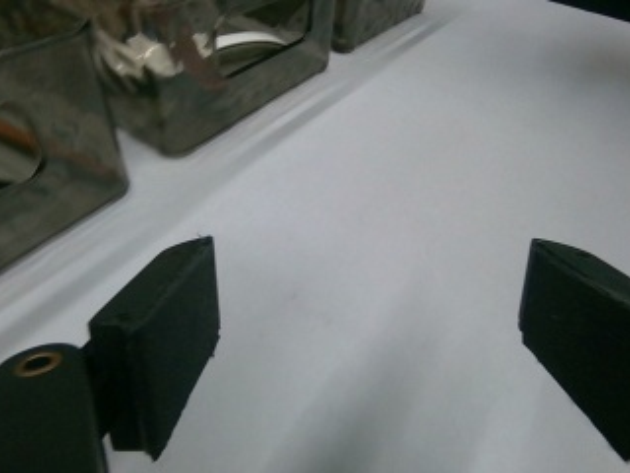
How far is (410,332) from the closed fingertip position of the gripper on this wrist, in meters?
0.067

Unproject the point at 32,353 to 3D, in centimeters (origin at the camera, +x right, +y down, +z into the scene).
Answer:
(-4.2, 1.7, 6.5)

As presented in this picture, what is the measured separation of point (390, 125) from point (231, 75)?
0.102m

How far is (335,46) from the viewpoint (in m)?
0.329

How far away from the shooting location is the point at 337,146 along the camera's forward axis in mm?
249

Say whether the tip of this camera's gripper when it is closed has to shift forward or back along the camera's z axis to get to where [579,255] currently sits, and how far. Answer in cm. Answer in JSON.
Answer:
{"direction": "back", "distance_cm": 2.9}

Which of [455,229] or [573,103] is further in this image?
[573,103]

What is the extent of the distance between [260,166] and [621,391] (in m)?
0.190

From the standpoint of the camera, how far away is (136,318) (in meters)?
0.066

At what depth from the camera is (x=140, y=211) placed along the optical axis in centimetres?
20.0

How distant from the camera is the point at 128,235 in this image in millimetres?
190

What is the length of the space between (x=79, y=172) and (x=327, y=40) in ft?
0.617

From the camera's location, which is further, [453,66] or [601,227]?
[453,66]

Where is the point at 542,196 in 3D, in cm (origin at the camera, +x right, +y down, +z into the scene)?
(12.9, -2.3, 23.5)

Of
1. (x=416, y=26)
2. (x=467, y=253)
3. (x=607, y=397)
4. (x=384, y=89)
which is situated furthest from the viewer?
(x=416, y=26)

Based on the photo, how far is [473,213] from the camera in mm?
220

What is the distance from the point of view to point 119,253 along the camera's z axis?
0.183 m

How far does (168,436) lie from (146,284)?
0.026m

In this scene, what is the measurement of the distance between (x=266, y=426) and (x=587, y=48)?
0.446 meters

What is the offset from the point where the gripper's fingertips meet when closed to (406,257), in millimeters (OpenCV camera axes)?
(28, 2, 82)

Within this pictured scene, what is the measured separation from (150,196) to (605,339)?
0.626 feet

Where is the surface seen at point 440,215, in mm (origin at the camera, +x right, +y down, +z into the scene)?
(64, -11, 217)

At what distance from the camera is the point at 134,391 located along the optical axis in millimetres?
67

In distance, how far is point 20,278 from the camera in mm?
170

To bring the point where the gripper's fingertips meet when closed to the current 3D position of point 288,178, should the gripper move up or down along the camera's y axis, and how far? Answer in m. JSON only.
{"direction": "up", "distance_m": 0.038}

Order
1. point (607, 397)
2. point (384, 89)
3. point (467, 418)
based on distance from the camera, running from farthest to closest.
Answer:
point (384, 89), point (467, 418), point (607, 397)
